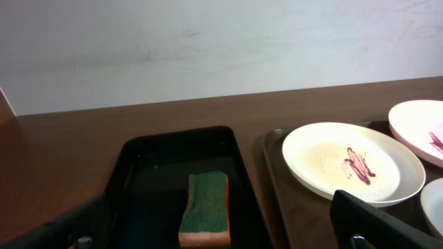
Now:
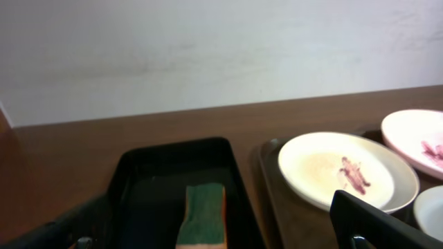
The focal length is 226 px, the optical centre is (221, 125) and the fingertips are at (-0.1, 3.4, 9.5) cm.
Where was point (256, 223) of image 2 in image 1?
[260, 212]
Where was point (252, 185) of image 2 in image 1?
[255, 174]
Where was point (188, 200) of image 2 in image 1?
[191, 189]
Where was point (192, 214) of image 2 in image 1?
[195, 202]
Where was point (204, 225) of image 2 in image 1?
[207, 213]
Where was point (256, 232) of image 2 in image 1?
[259, 220]
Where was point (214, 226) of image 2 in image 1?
[217, 214]
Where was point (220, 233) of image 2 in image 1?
[223, 221]
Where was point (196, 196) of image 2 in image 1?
[199, 185]
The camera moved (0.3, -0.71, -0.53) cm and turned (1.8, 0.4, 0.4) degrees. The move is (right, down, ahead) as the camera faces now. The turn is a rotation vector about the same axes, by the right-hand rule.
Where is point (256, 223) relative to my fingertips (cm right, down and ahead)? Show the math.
In image 1: (260, 212)
Lens distortion: small
Corrected for the turn = (260, 212) rotated by (-1.8, -0.4, -0.4) degrees = (260, 220)
Parallax in x = 260 - 256 = 4 px, too small to triangulate
Estimated depth: about 26.1 cm
Right of the camera = (x - centre x) * depth / focal length = (256 - 221) * 26.1 / 226 = 4.0 cm
Down from the camera = (y - centre y) * depth / focal length = (223 - 125) * 26.1 / 226 = 11.3 cm
From the fingertips = (right, down, depth) - fingertips = (4.0, 11.3, 26.1) - (-0.1, 3.4, 9.5) = (4.1, 7.9, 16.6) cm
Between the fingers? no
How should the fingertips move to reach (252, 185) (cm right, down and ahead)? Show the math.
In image 1: (255, 174)
Lens distortion: small
Corrected for the turn = (255, 174) rotated by (-1.8, -0.4, -0.4) degrees = (254, 181)
Parallax in y = 181 - 185 = -4 px, too small to triangulate
Estimated depth: about 35.1 cm
Right of the camera: about 4.8 cm
Down from the camera: about 9.5 cm
From the fingertips = (right, down, depth) - fingertips = (4.8, 9.5, 35.1) - (-0.1, 3.4, 9.5) = (4.9, 6.1, 25.6) cm
Between the fingers? no
